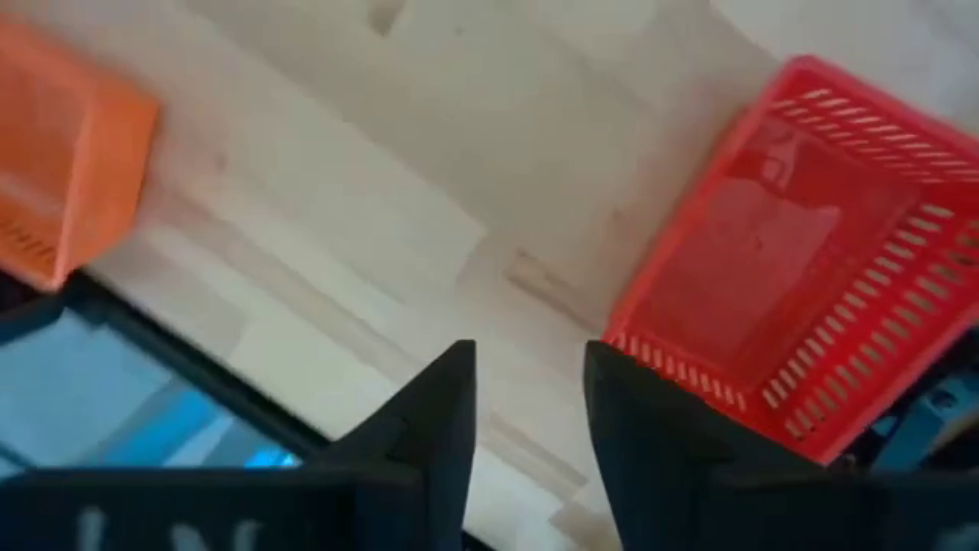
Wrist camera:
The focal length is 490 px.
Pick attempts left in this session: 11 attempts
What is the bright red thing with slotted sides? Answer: It is a basket.
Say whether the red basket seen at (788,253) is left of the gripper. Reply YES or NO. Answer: NO
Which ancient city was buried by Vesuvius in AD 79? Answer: Pompeii
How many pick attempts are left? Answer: There are 11 attempts left.
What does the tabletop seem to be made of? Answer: It seems to be made of wood.
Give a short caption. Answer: Gripper above a table with two baskets
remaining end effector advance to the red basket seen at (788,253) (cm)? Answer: 13.8 centimetres
